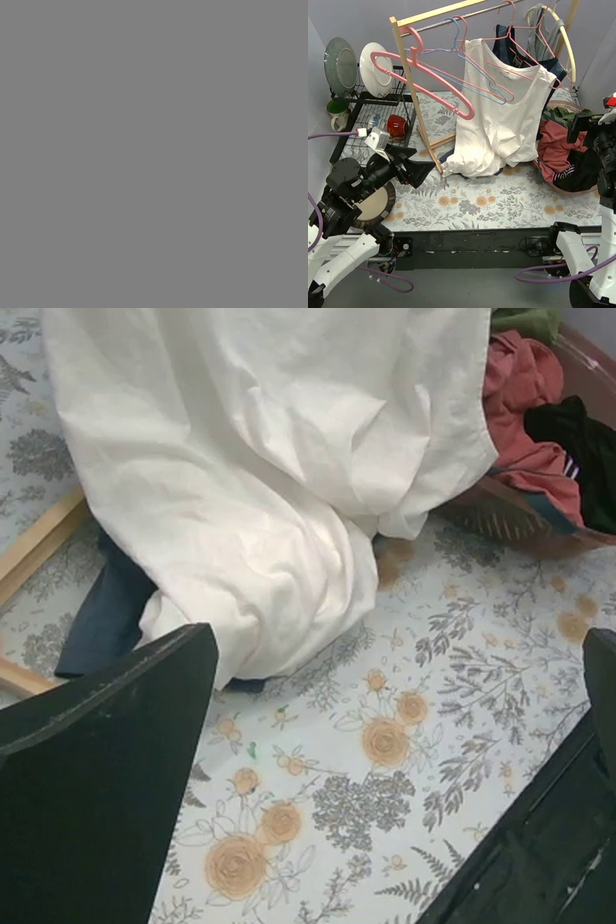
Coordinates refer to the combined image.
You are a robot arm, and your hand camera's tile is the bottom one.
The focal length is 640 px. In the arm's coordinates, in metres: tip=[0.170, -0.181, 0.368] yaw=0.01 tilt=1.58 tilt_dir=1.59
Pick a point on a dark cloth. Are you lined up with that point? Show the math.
Dark cloth: pixel (111, 616)
Spot straight below the gripper: (195, 921)
Offset right in the image: about -0.106 m
Offset up in the image: about 0.190 m
Image right, in the arm's axes = (cos(yaw), sin(yaw)) = (cos(0.01), sin(0.01)) = (1.000, 0.010)
Image up, in the arm's axes = (-sin(yaw), cos(yaw)) = (-0.010, 1.000)
Move = offset right * image right + offset up * image up = -0.106 * (1.000, 0.010) + 0.190 * (-0.010, 1.000) = (-0.108, 0.189) m
Target = tip + move = (0.170, -0.181) + (-0.108, 0.189) = (0.062, 0.008) m
Distance to move = sqrt((-0.108)^2 + 0.189^2) = 0.218 m
Lined up (within 0.02 m)? 0.218 >= 0.02, so no
